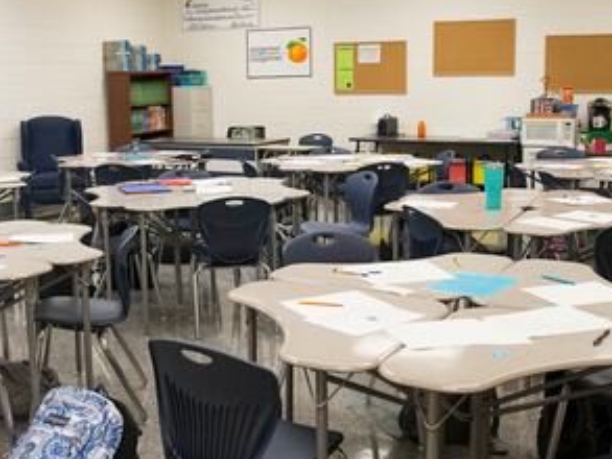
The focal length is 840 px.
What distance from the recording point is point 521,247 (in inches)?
182

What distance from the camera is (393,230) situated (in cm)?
575

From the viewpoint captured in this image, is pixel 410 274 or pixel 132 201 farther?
pixel 132 201

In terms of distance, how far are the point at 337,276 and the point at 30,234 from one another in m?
1.68

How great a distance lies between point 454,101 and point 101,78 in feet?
14.4

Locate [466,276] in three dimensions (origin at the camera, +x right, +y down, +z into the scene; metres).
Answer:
(0.60, 0.17, 3.25)

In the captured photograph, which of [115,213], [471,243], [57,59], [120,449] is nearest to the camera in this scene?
[120,449]

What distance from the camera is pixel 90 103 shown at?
10.3 metres

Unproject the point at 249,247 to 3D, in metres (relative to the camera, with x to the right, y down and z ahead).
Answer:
(-0.34, 0.10, 4.96)

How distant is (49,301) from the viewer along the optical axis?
12.7 ft

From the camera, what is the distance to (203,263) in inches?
203

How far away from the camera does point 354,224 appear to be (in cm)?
599

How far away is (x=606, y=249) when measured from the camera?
161 inches

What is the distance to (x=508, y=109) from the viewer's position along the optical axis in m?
10.0

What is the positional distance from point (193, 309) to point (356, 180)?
4.83 ft

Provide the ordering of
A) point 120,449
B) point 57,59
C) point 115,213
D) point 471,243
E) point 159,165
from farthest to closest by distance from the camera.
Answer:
point 57,59 → point 159,165 → point 115,213 → point 471,243 → point 120,449

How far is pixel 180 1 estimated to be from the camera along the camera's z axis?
11.6 m

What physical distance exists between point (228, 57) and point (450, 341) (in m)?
9.46

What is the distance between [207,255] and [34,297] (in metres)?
1.76

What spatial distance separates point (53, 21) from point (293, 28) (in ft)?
10.2

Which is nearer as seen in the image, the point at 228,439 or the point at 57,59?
the point at 228,439

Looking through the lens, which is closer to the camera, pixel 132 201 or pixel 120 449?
pixel 120 449

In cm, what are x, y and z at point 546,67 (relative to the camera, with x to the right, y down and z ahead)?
(269, -184, 977)
